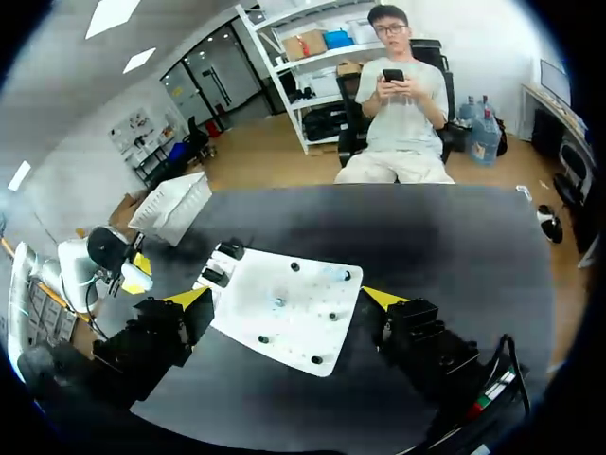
How far is the surface at (210, 123) from where the picture was taken? Use a full sentence.
The distance between the lens and the surface at (210, 123) is 4.02 meters.
From where this photo was taken, how far away is the surface at (131, 164)? Use a full sentence.
From where the picture was taken, the surface at (131, 164) is about 2.93 meters away.
How far does the surface at (413, 197) lie from the point of view of this shot? Use a full sentence.
The depth at the surface at (413, 197) is 0.32 meters.
what is distance of the surface at (310, 136) to the camera
Use a full sentence.
Looking through the camera, the surface at (310, 136) is about 1.92 meters away.
closer one? the surface at (157, 209) / the surface at (246, 116)
Use a full sentence.
Between the surface at (157, 209) and the surface at (246, 116), the one closer to the camera is the surface at (157, 209).
Guess how far the surface at (310, 106) is from the lens. Use a full sentence.
The range from the camera to the surface at (310, 106) is 2.06 meters.
